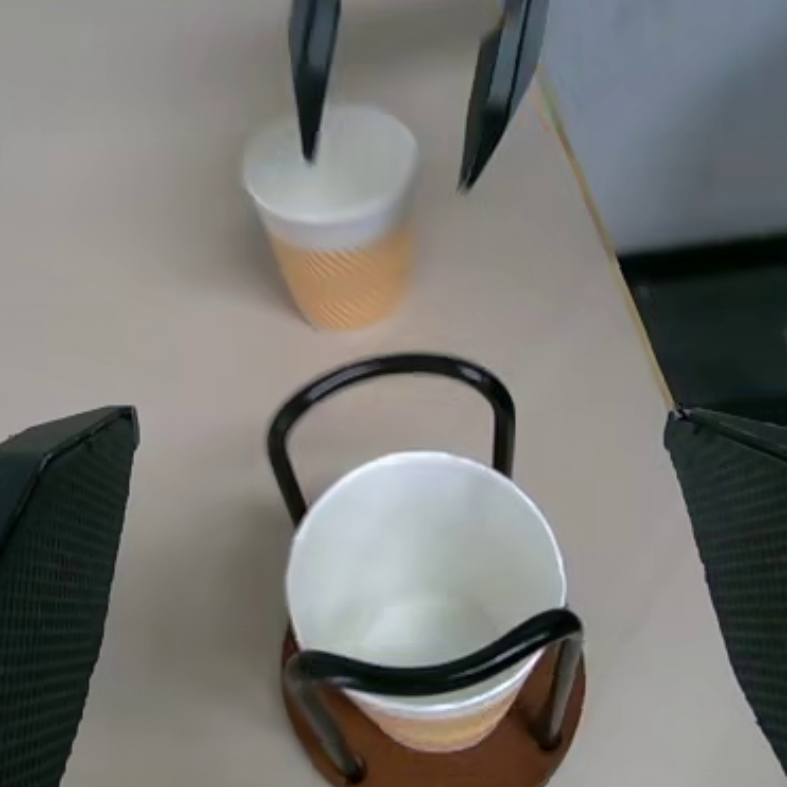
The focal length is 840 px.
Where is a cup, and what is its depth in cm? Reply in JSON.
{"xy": [334, 211], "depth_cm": 33.1}
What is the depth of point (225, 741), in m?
0.292
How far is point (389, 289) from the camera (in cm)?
37.8
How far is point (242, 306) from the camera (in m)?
0.407
